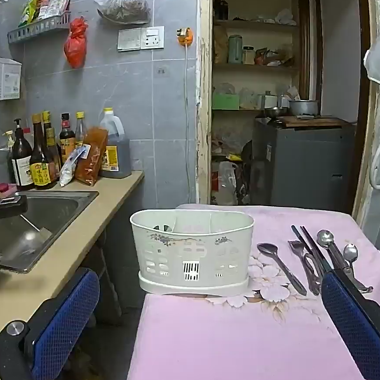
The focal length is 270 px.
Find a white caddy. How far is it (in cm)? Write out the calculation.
Pixel: (193, 253)
Endpoints: (136, 248), (250, 253)
Span in the image = sqrt((250 - 136)^2 + (253 - 248)^2) = 114 px
Physical span: about 17.4 cm
Distance from the camera = focal length * physical span / span in the image = 270 * 17.4 / 114 = 41.2 cm
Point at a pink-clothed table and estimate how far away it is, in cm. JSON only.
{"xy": [237, 371], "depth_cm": 28.5}
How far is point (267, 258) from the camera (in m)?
0.512
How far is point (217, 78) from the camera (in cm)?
210.8
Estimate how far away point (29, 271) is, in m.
0.418
